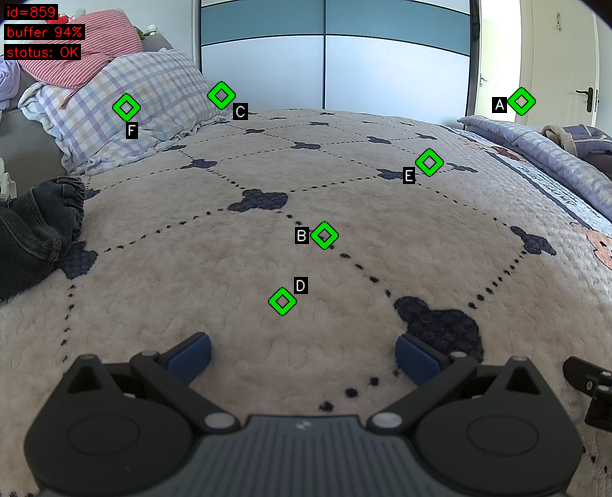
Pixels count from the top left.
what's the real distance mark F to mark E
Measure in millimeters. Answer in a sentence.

The estimated distance from mark E to mark F is 680 millimeters.

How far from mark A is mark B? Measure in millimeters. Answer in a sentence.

Mark B and mark A are 2792 millimeters apart.

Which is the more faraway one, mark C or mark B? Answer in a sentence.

Checking mark C against mark B, the farther from the camera turns out to be mark C.

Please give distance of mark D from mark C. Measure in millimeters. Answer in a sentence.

The direct distance between mark D and mark C works out to 1778 millimeters.

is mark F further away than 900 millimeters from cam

no

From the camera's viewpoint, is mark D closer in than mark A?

yes

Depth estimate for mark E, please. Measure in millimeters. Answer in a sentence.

The z-distance from the camera to mark E is 467 millimeters.

